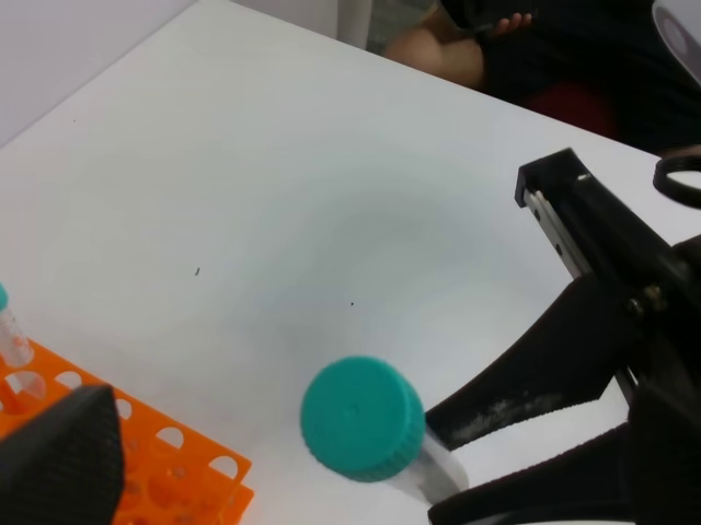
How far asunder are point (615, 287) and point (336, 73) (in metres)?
0.430

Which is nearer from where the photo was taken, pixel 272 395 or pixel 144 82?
pixel 272 395

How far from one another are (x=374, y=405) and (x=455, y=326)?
0.308m

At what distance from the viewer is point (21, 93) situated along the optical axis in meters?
0.469

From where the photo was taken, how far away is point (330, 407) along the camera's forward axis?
10.7 cm

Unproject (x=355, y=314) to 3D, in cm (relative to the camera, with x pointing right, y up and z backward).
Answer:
(0.3, -3.5, -40.4)

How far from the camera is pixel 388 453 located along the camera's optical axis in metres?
0.101

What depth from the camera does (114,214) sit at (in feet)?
1.428

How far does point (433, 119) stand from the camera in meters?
0.538

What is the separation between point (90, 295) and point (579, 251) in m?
0.297

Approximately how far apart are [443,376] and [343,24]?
0.877 meters

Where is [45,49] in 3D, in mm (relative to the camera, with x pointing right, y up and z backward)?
(-216, 147, -477)

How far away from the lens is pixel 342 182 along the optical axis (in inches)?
18.86

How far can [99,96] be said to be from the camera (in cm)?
51.3

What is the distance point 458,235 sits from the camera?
456mm

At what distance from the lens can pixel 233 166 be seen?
47.8 cm

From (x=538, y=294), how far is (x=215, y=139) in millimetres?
256

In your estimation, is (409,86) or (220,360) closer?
(220,360)

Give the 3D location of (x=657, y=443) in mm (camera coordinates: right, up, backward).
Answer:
(46, -28, -101)

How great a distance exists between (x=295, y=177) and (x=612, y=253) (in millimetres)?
321

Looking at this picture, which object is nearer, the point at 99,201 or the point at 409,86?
the point at 99,201
